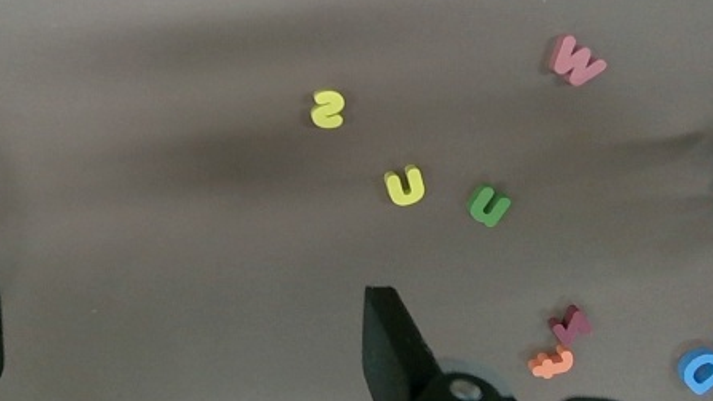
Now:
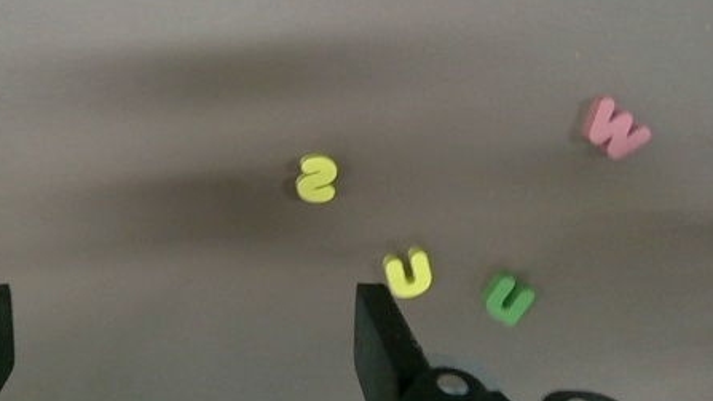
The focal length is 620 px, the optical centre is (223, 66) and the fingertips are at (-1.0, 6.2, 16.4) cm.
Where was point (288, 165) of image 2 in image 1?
[303, 98]
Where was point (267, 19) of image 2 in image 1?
out of view
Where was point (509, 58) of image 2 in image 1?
[486, 4]
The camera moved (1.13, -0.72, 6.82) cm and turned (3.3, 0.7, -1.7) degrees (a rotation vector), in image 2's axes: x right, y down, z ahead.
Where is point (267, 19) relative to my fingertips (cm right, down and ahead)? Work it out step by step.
In image 1: out of view, so can't triangulate
Depth ≈ 31.8 cm
Right of the camera = (x − centre x) × depth / focal length = (267 − 223) × 31.8 / 620 = 2.3 cm
Down from the camera = (y − centre y) × depth / focal length = (19 − 66) × 31.8 / 620 = -2.4 cm
Offset = (right, down, depth) − fingertips = (2.3, -2.4, 31.8) − (-1.0, 6.2, 16.4) = (3.3, -8.6, 15.4) cm
Is that point where the fingertips would close? no
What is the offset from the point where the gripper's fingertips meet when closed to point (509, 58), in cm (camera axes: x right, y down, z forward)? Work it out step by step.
In image 1: (486, 4)
Lens distortion: small
Without the rotation = (486, 4) rotated by (-3.3, -0.7, 1.7) degrees = (477, 48)
Parallax in x = 477 − 509 = -32 px
Pixels from centre = 477 − 223 = 254 px
Depth = (focal length × move right − pixels from centre × move ahead) / parallax = (620 × 1.13 − 254 × 6.82) / (-32) = (700.6 − 1732.28) / (-32) = -1031.68 / (-32) = 32.2 cm
Right of the camera = (x − centre x) × depth / focal length = (509 − 223) × 32.2 / 620 = 14.9 cm
Down from the camera = (y − centre y) × depth / focal length = (58 − 66) × 32.2 / 620 = -0.4 cm
Offset = (right, down, depth) − fingertips = (14.9, -0.4, 32.2) − (-1.0, 6.2, 16.4) = (15.9, -6.6, 15.8) cm
Is that point where the fingertips would close? no
